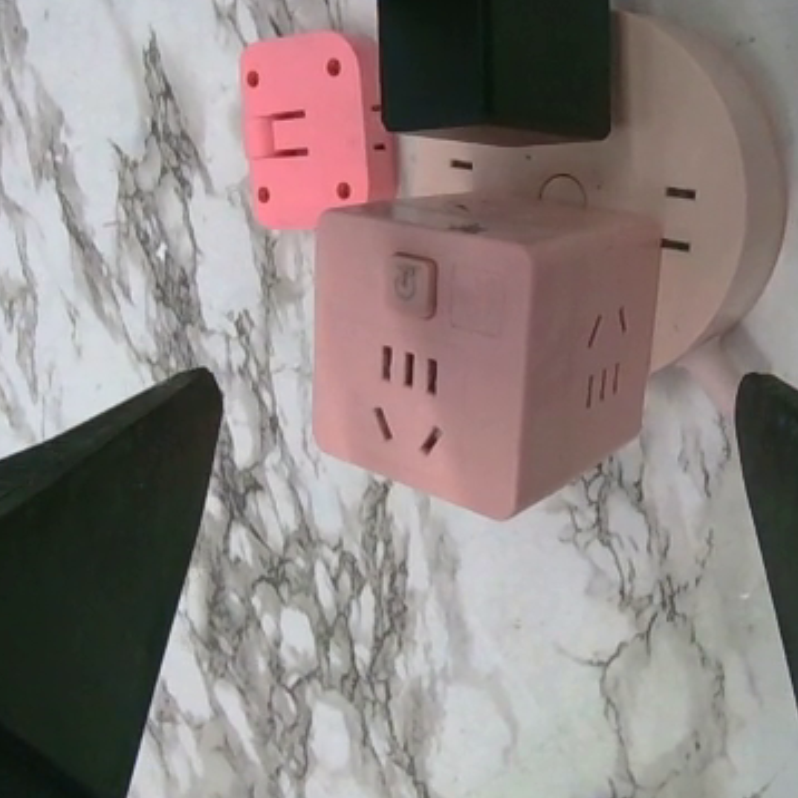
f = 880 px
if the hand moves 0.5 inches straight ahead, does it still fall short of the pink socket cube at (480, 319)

Yep

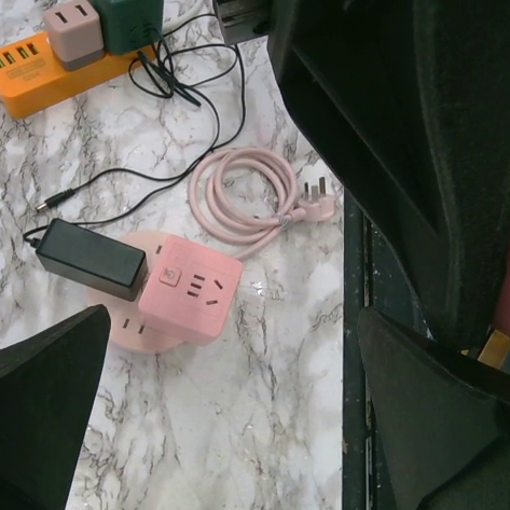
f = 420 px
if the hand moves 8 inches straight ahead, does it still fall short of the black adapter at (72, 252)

Nope

